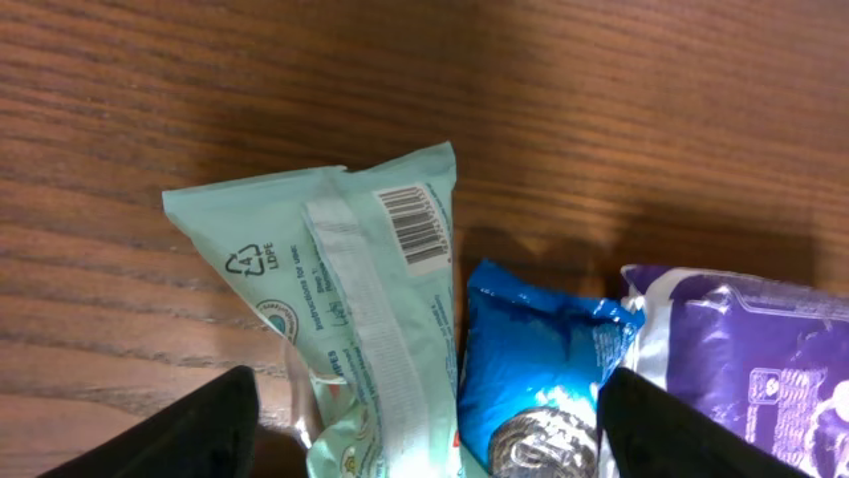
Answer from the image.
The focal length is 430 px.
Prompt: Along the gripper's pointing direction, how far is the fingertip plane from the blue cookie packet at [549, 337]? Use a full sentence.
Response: The along-axis distance from the fingertips to the blue cookie packet at [549, 337] works out to 4.0 cm.

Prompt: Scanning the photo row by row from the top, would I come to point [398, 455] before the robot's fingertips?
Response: No.

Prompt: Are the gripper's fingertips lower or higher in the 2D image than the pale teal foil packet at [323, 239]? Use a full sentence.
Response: The gripper's fingertips are lower in the 2D image.

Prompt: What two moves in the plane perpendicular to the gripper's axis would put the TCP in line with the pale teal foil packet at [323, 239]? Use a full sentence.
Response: The in-plane displacement from the gripper axis to the pale teal foil packet at [323, 239] amounts to 2.5 cm to the left and 2.5 cm up.

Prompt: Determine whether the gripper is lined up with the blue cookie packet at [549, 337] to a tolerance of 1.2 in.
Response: no

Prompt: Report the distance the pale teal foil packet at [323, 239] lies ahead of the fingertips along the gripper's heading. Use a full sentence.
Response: The remaining forward travel before the fingers are even with the pale teal foil packet at [323, 239] is 2.5 cm.

